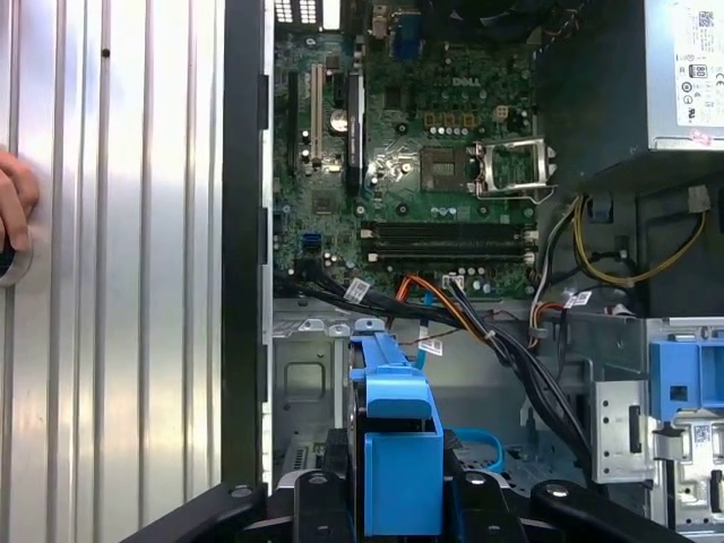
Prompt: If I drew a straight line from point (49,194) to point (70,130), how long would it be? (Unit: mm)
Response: around 62 millimeters

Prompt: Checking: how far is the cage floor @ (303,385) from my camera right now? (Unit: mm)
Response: around 412 millimeters

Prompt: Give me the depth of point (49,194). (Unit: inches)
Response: around 16.0 inches

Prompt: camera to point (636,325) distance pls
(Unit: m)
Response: around 0.280 meters

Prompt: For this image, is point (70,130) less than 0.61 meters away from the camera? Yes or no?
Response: yes

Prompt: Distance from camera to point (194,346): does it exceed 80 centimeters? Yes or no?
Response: no

